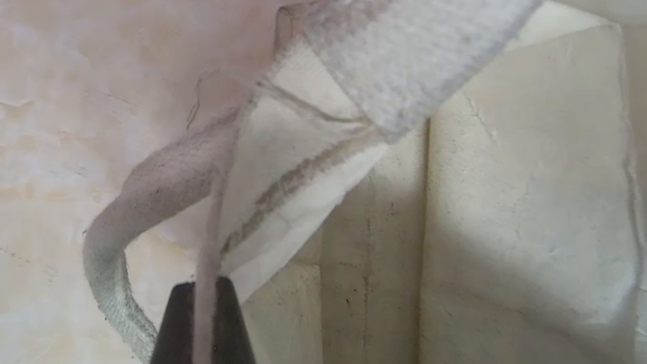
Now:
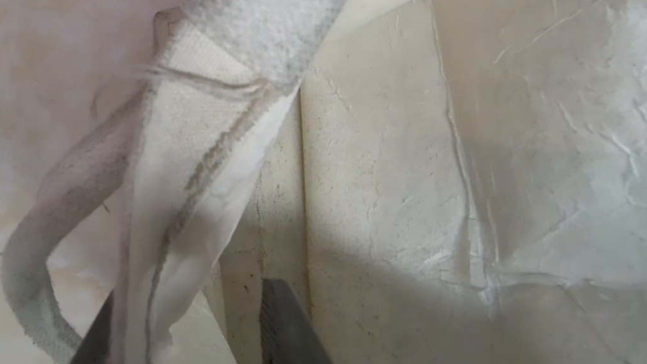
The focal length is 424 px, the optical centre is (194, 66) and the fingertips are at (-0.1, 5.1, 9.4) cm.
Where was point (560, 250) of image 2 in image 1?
out of view
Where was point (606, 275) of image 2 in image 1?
out of view
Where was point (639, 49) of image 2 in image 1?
out of view
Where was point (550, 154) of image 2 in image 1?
out of view
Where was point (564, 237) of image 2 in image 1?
out of view
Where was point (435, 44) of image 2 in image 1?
[620, 84]
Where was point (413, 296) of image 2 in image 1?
[551, 358]
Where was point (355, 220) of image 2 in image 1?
[487, 259]
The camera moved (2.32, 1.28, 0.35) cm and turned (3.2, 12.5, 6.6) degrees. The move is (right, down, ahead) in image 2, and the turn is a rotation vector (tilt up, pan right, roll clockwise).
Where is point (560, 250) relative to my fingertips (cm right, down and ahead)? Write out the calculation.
Same point in image 1: out of view, so can't triangulate
Depth by eye ≈ 21.0 cm
Right of the camera ≈ 18.2 cm
Down from the camera ≈ 8.6 cm
From the fingertips = (right, down, depth) - fingertips = (18.2, 8.6, 21.0) - (-0.1, 5.1, 9.4) = (18.3, 3.5, 11.6) cm
If I closed now, would that point be between the fingertips? no
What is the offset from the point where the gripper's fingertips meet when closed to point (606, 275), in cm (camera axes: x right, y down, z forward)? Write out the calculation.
Same point in image 1: out of view, so can't triangulate
Depth by eye ≈ 19.6 cm
Right of the camera ≈ 19.1 cm
Down from the camera ≈ 9.1 cm
From the fingertips = (right, down, depth) - fingertips = (19.1, 9.1, 19.6) - (-0.1, 5.1, 9.4) = (19.2, 4.0, 10.2) cm
If I closed now, would that point be between the fingertips? no
